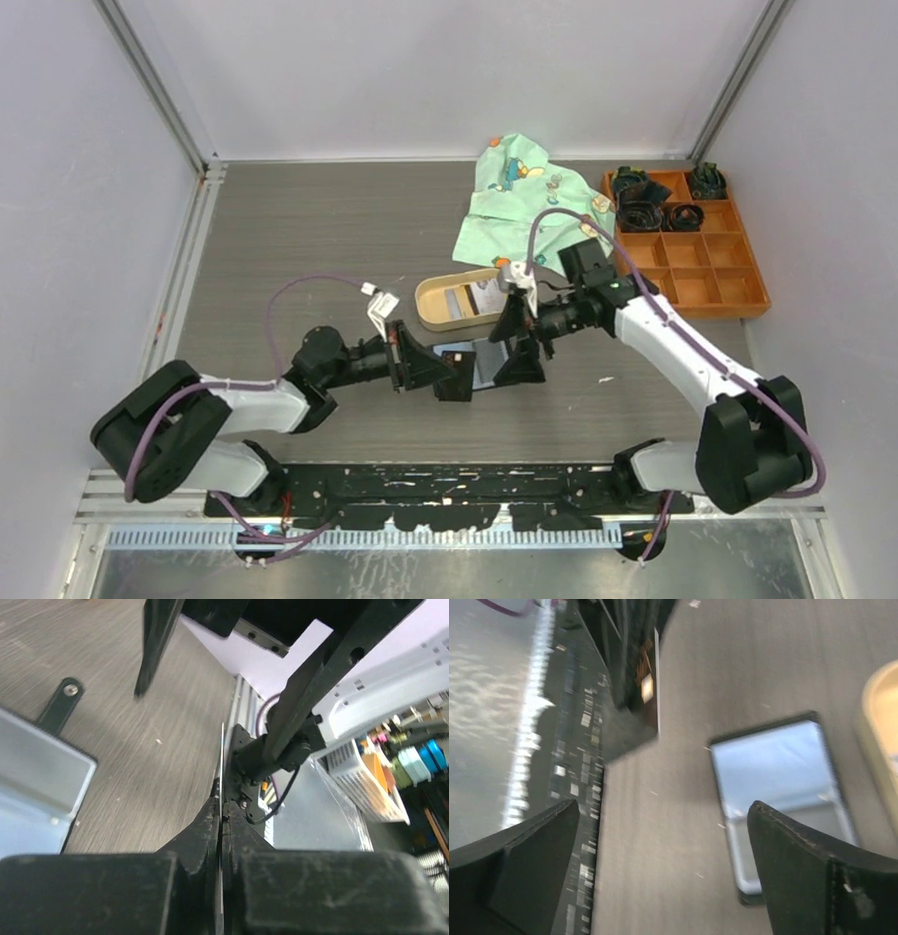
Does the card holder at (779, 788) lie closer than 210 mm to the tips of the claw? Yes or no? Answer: Yes
